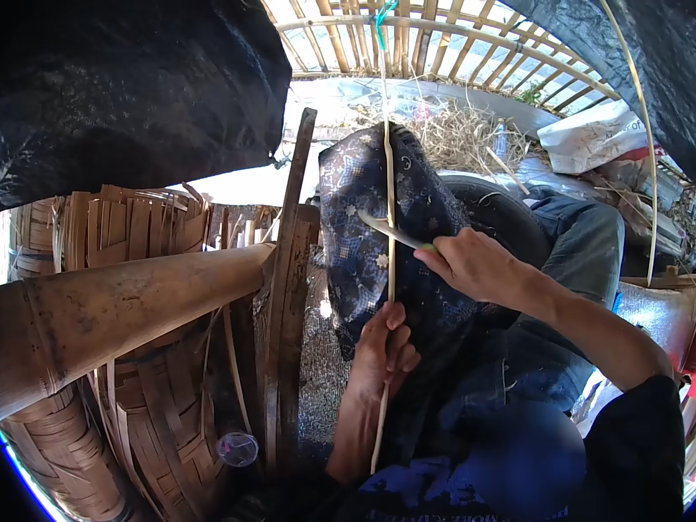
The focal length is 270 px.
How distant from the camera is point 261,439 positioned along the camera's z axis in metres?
0.521

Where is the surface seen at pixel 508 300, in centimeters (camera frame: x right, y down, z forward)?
(17.1, 4.4, 24.7)

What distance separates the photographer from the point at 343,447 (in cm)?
28.6

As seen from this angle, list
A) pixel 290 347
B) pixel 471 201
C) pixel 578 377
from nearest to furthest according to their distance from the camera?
pixel 578 377
pixel 290 347
pixel 471 201

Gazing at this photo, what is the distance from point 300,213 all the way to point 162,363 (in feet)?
1.152

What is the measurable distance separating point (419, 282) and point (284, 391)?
0.371 meters

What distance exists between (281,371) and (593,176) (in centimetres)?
139.1

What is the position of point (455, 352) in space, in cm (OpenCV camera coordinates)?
(14.0, 12.3, 31.9)

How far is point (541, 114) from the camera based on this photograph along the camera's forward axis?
0.791 m

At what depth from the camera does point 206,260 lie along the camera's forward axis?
294 millimetres

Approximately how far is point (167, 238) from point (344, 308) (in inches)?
11.02

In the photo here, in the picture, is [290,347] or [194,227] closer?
[194,227]

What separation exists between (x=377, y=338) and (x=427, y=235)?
0.473 feet

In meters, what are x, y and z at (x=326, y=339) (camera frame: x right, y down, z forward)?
(-0.041, 0.146, 0.484)

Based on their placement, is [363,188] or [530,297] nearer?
[530,297]

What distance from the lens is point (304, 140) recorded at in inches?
16.56

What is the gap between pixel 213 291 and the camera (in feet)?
0.974

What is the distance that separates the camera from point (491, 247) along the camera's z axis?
10.72 inches

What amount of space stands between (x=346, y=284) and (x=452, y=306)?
0.466ft

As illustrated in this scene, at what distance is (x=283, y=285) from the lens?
0.468 m

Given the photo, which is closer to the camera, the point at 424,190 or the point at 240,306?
the point at 424,190

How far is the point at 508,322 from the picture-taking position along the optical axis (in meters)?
0.395

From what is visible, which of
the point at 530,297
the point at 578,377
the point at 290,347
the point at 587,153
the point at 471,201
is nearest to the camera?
the point at 530,297
